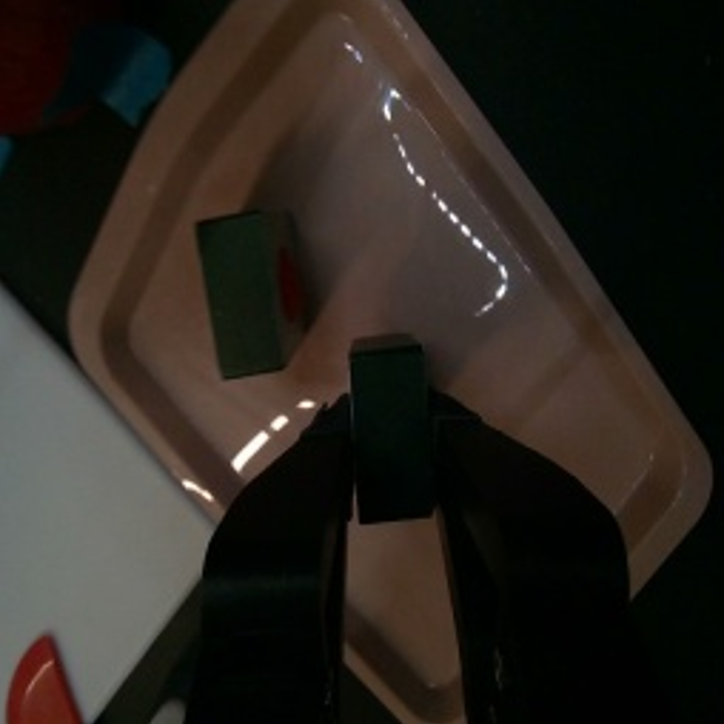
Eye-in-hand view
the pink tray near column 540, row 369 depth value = 17 centimeters.
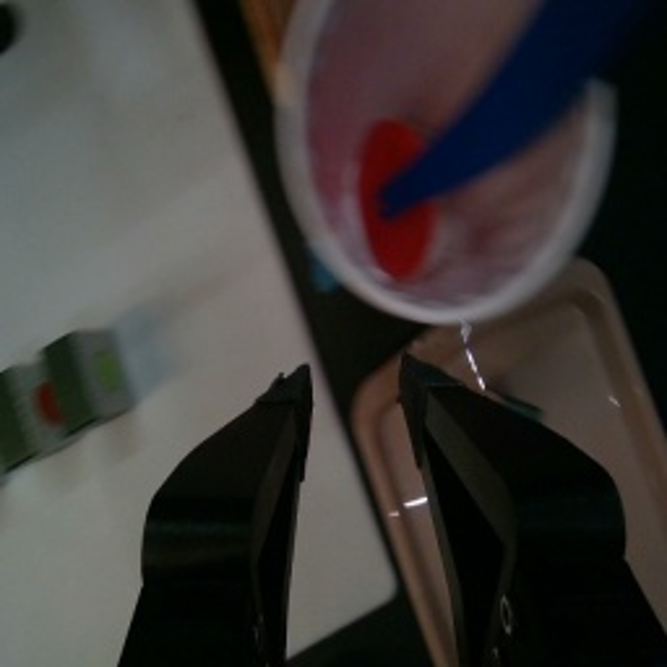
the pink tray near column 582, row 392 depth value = 22 centimeters.
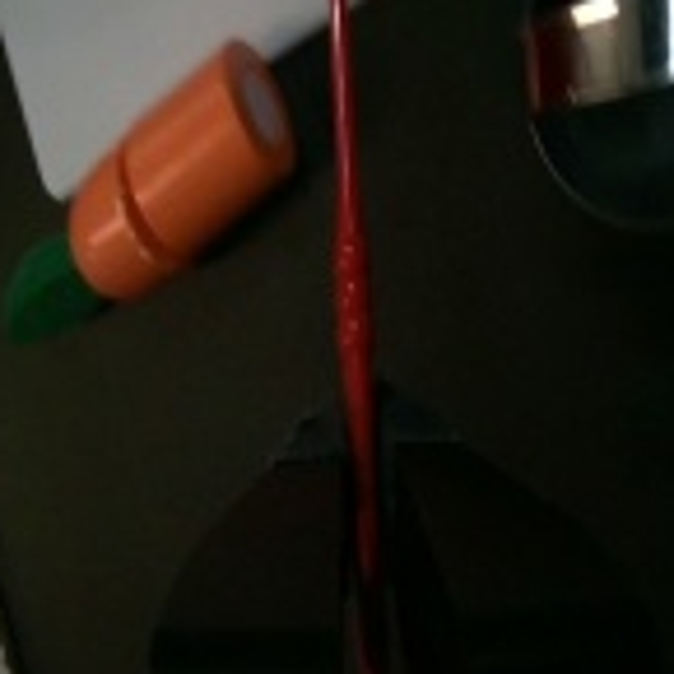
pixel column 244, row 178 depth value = 21 centimeters.
